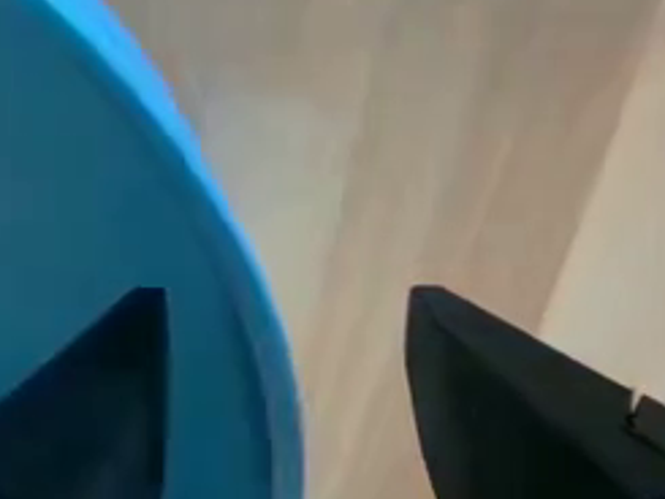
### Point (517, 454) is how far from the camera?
around 82 millimeters

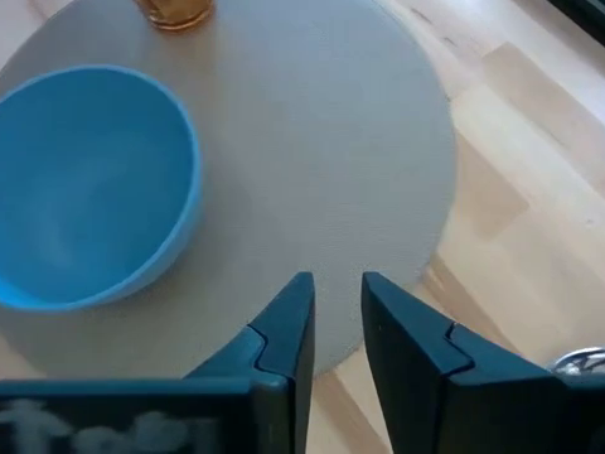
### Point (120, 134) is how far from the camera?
around 282 millimeters

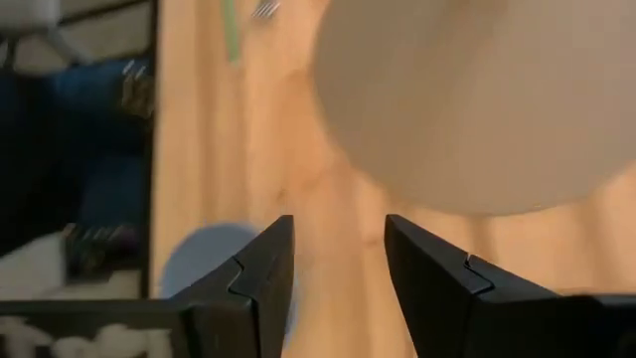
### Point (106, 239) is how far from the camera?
around 634 millimeters

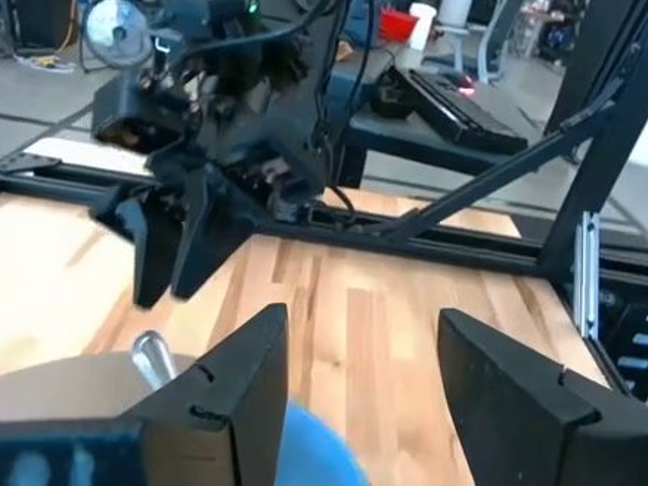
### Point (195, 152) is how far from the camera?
around 308 millimeters

